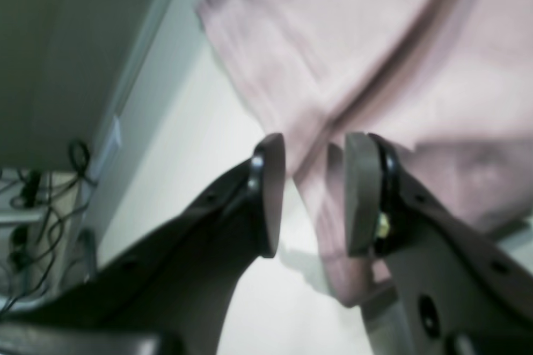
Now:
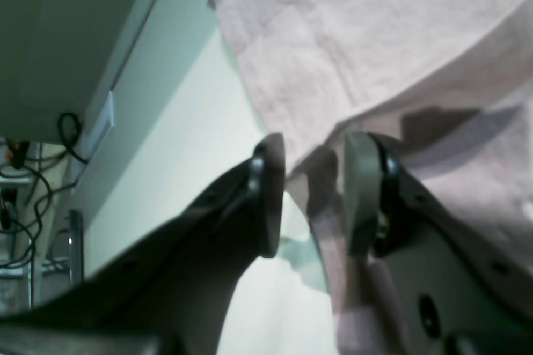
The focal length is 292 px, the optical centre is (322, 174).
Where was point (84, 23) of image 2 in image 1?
[92, 59]
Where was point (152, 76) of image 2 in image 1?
[154, 96]
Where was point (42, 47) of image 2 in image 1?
[55, 83]
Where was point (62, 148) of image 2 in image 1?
[73, 175]
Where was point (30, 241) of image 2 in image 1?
[42, 274]
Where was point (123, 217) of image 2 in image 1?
[132, 226]
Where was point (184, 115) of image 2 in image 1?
[184, 122]
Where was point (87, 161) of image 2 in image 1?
[96, 183]
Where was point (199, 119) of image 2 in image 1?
[197, 122]
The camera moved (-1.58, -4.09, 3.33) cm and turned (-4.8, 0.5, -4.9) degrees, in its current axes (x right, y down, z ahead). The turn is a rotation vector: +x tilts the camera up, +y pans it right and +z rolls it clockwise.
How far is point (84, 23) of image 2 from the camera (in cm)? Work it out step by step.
Same point in image 1: (92, 59)
Lens distortion: small
With the camera's turn undone = (92, 59) rotated by (4.8, -0.5, 4.9) degrees = (91, 8)
Disparity in y = 8 - 23 = -15 px
Pixels from centre = 8 - 174 = -166 px
Depth = (focal length × move down - pixels from centre × move ahead) / disparity = (292 × (-4.09) - (-166) × 3.33) / (-15) = (-1194.28 - (-552.78)) / (-15) = -641.5 / (-15) = 42.8 cm
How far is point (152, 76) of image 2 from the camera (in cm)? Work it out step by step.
Same point in image 1: (154, 96)
Lens distortion: small
With the camera's turn undone = (154, 96) rotated by (4.8, -0.5, 4.9) degrees = (154, 54)
Disparity in y = 54 - 76 = -22 px
Pixels from centre = 54 - 174 = -120 px
Depth = (focal length × move down - pixels from centre × move ahead) / disparity = (292 × (-4.09) - (-120) × 3.33) / (-22) = (-1194.28 - (-399.6)) / (-22) = -794.68 / (-22) = 36.1 cm
